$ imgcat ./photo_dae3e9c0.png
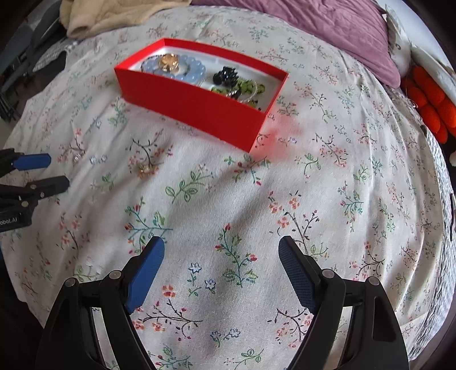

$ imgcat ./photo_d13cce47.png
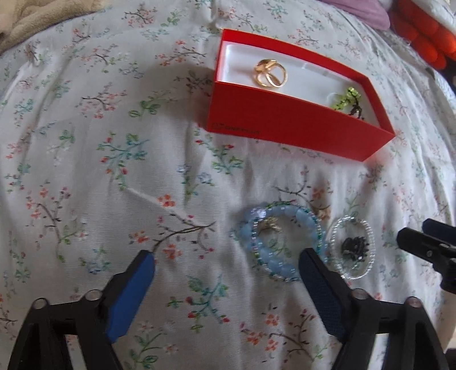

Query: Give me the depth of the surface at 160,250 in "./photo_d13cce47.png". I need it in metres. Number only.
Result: 0.14
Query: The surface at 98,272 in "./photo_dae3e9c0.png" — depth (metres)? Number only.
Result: 0.11
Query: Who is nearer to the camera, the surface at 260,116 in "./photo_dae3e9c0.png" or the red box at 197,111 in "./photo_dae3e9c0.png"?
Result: surface at 260,116 in "./photo_dae3e9c0.png"
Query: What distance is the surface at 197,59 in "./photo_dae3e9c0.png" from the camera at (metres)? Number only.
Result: 0.17
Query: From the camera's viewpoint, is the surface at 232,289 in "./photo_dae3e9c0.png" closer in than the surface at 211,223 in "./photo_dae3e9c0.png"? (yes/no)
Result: yes
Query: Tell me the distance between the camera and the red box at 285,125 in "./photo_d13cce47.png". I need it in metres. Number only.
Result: 0.17
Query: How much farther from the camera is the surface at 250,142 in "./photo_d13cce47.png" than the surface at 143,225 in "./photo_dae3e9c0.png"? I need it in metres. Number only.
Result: 0.04
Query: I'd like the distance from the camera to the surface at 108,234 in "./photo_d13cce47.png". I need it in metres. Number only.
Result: 0.13
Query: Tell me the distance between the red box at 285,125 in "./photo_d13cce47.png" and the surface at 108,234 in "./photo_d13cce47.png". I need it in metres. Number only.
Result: 0.16
